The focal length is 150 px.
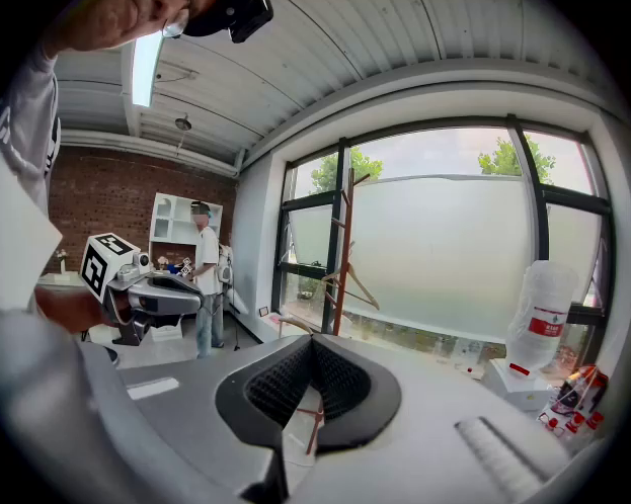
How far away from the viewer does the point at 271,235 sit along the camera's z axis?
6.602ft

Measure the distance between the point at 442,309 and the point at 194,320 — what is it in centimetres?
325.3

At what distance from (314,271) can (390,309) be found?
846 millimetres

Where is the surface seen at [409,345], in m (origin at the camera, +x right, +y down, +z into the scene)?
(0.816, 0.796, 1.068)

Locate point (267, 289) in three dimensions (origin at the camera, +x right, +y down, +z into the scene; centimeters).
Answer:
(-65.5, 52.2, 201.1)

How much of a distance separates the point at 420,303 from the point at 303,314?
53.25 inches

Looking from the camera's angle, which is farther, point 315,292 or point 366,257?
point 315,292

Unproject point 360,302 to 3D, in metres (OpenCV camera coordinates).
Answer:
(0.422, 0.471, 1.373)

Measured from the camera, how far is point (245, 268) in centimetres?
213.3

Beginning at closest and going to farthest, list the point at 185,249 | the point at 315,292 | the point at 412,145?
the point at 412,145 < the point at 315,292 < the point at 185,249

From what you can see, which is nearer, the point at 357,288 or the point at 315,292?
the point at 357,288

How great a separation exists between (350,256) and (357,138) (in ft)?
4.273

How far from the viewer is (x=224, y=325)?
2.113m

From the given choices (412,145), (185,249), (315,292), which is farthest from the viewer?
(185,249)

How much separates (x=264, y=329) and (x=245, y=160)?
2.637 metres

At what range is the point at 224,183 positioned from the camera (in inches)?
96.31

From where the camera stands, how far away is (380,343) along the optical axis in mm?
1225

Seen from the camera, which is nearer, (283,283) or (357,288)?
(357,288)

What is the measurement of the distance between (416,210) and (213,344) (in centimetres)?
268.6

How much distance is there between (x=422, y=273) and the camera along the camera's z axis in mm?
1050

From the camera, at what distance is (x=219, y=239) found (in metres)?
2.445

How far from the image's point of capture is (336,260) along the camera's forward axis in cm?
148.2

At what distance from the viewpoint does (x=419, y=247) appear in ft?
3.541
